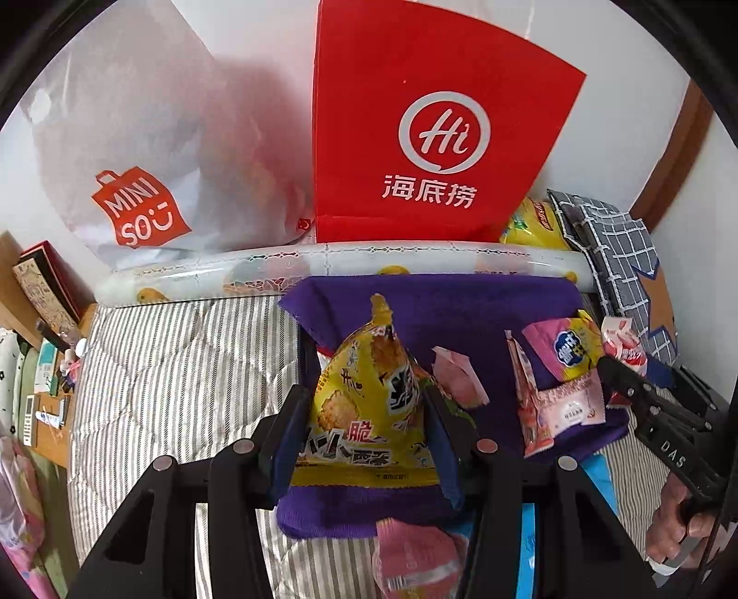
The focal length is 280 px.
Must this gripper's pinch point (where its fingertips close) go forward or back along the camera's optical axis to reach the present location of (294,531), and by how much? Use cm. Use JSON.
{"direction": "forward", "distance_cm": 1.9}

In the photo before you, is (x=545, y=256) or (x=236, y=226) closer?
(x=236, y=226)

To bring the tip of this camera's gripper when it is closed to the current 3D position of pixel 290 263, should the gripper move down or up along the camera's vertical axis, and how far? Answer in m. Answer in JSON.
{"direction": "up", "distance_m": 0.084}

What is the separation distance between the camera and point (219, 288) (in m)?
0.240

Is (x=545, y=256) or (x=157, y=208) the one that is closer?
(x=157, y=208)

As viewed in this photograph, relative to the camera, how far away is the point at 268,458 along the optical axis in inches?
2.65

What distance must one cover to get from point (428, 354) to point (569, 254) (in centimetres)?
25.3

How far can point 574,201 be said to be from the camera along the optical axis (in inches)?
11.46

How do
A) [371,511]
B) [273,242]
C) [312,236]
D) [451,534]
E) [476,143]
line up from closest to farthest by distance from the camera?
[451,534] → [371,511] → [476,143] → [273,242] → [312,236]

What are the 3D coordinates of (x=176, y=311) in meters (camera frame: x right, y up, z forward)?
(-0.199, 0.009, 0.252)

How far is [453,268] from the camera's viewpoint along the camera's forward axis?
26.7cm

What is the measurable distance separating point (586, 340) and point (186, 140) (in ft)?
1.256

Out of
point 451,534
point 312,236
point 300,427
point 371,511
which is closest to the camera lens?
point 300,427

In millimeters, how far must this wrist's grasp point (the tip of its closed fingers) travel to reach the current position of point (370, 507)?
109

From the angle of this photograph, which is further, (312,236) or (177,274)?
(312,236)

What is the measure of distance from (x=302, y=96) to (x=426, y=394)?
314 millimetres

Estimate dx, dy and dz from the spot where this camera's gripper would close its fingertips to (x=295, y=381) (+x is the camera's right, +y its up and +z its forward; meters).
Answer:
(-0.059, -0.017, 0.102)

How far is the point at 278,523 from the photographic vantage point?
15.4 cm

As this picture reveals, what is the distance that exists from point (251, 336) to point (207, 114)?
199 mm

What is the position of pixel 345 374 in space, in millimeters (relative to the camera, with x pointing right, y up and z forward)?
(-6, -18, 93)

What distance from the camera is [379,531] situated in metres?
0.125

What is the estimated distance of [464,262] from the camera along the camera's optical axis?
0.877ft

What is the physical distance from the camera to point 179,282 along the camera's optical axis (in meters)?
0.227

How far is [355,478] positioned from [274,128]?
1.055 ft

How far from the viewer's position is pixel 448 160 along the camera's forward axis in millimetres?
221

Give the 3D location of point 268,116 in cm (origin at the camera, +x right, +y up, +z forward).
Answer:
(-10.5, 22.4, 23.9)

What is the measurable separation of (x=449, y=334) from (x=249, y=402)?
0.638 ft
